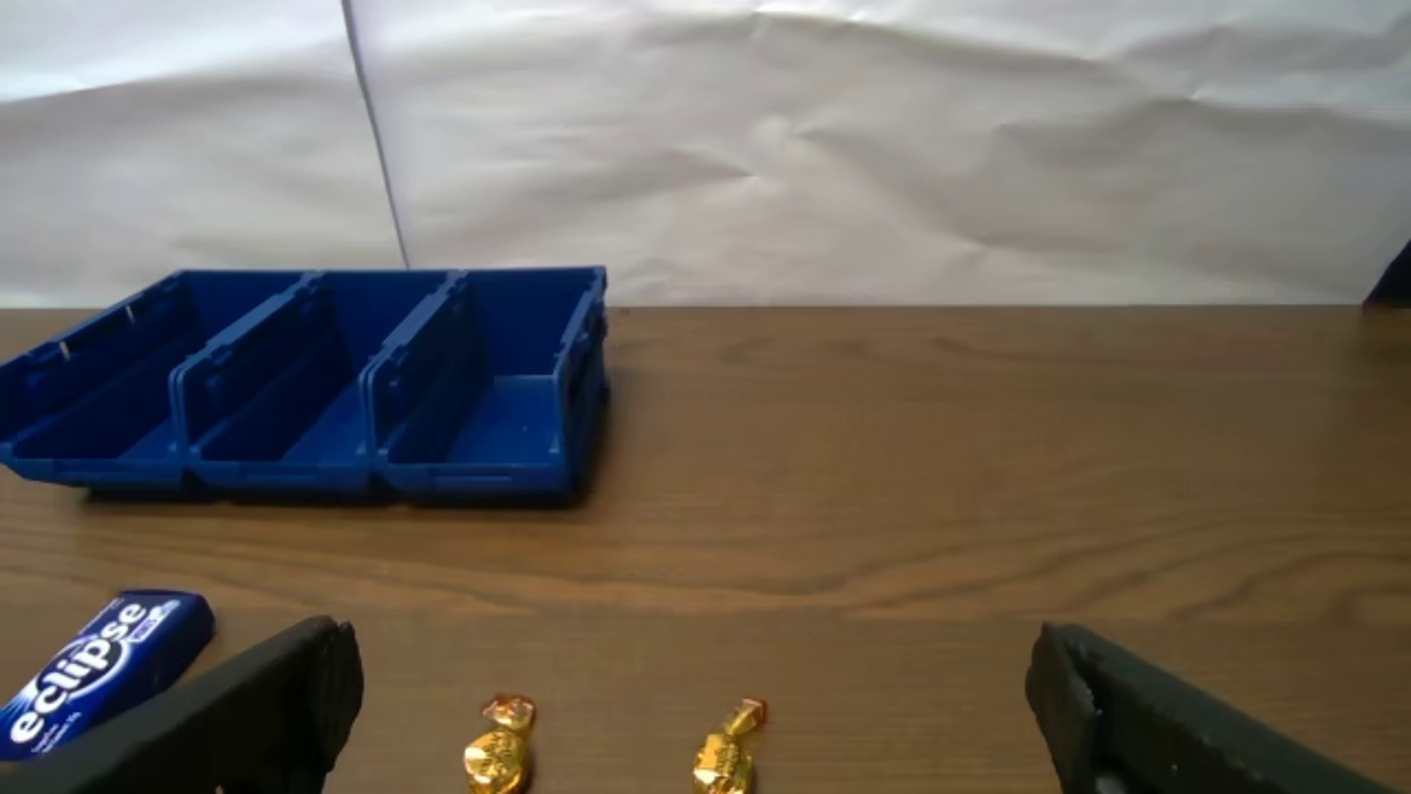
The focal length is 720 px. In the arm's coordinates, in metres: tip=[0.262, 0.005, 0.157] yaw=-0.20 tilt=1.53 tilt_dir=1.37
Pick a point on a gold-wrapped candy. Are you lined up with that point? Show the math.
Gold-wrapped candy: pixel (497, 753)
Going straight down, the gripper lands: below the picture
Offset right in the picture ≈ -0.080 m
Offset up in the picture ≈ 0.088 m
Picture right, in the arm's axes = (cos(yaw), sin(yaw)) = (cos(-0.20), sin(-0.20)) = (0.980, -0.199)
Picture up, in the arm's axes = (-sin(yaw), cos(yaw)) = (0.199, 0.980)
Move = offset right × picture right + offset up × picture up = -0.080 × (0.980, -0.199) + 0.088 × (0.199, 0.980) = (-0.061, 0.102) m
Goal = tip + move = (0.262, 0.005) + (-0.061, 0.102) = (0.201, 0.107) m
Length of the move = √((-0.061)² + 0.102²) = 0.119 m
Lined up (within 0.02 m)? 0.119 ≥ 0.02, so no
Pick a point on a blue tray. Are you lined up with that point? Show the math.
Blue tray: pixel (325, 382)
Going straight down, the gripper lands: below the picture
Offset right in the picture ≈ -0.249 m
Offset up in the picture ≈ 0.327 m
Picture right, in the arm's axes = (cos(yaw), sin(yaw)) = (cos(-0.20), sin(-0.20)) = (0.980, -0.199)
Picture up, in the arm's axes = (-sin(yaw), cos(yaw)) = (0.199, 0.980)
Move = offset right × picture right + offset up × picture up = -0.249 × (0.980, -0.199) + 0.327 × (0.199, 0.980) = (-0.179, 0.370) m
Goal = tip + move = (0.262, 0.005) + (-0.179, 0.370) = (0.083, 0.375) m
Length of the move = √((-0.179)² + 0.370²) = 0.411 m
Lined up (within 0.02 m)? 0.411 ≥ 0.02, so no
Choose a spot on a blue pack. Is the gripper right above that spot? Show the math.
Blue pack: pixel (128, 653)
Going straight down, the gripper lands: below the picture
Offset right in the picture ≈ -0.222 m
Offset up in the picture ≈ 0.110 m
Picture right, in the arm's axes = (cos(yaw), sin(yaw)) = (cos(-0.20), sin(-0.20)) = (0.980, -0.199)
Picture up, in the arm's axes = (-sin(yaw), cos(yaw)) = (0.199, 0.980)
Move = offset right × picture right + offset up × picture up = -0.222 × (0.980, -0.199) + 0.110 × (0.199, 0.980) = (-0.196, 0.152) m
Goal = tip + move = (0.262, 0.005) + (-0.196, 0.152) = (0.066, 0.157) m
Length of the move = √((-0.196)² + 0.152²) = 0.248 m
Lined up (within 0.02 m)? 0.248 ≥ 0.02, so no
